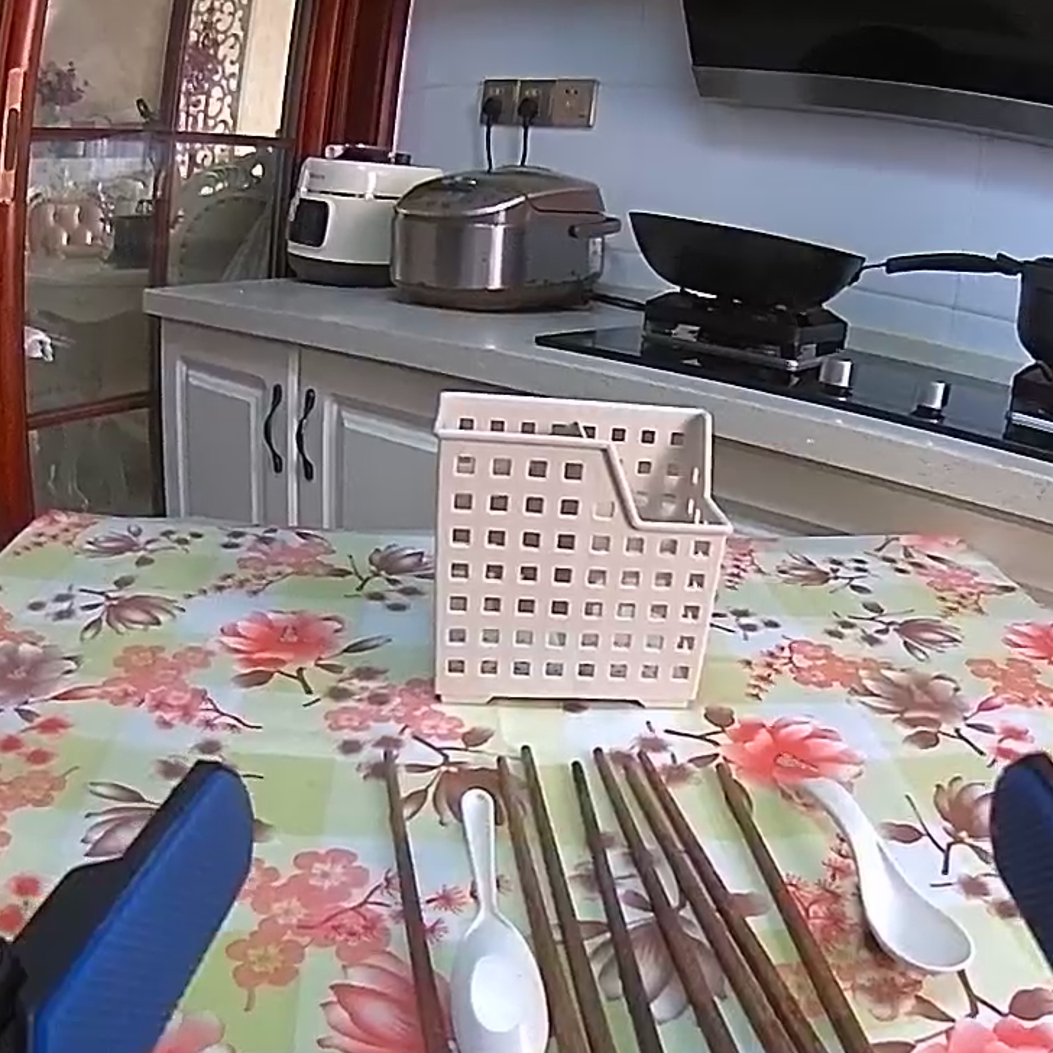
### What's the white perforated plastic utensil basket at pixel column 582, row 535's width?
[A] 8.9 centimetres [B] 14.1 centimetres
B

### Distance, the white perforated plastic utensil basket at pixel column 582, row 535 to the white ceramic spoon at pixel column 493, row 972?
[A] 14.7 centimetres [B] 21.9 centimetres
B

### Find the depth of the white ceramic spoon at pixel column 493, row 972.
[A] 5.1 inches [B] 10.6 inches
B

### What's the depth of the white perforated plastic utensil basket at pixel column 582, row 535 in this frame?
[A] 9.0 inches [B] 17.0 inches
B

